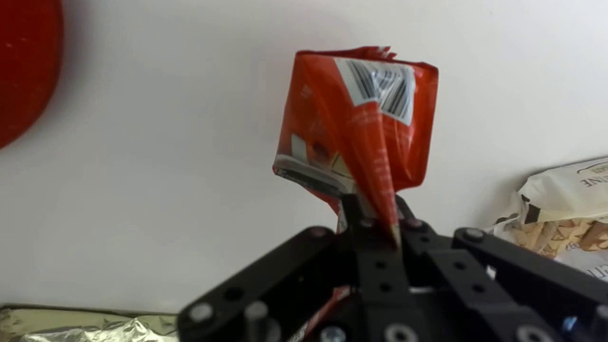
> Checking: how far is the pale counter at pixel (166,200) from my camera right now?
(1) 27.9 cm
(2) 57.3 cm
1
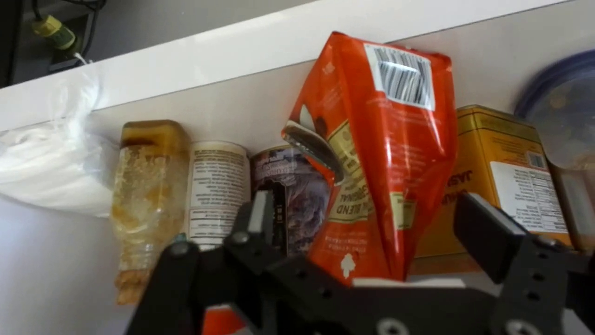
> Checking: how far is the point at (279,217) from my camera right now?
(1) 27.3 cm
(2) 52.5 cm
1
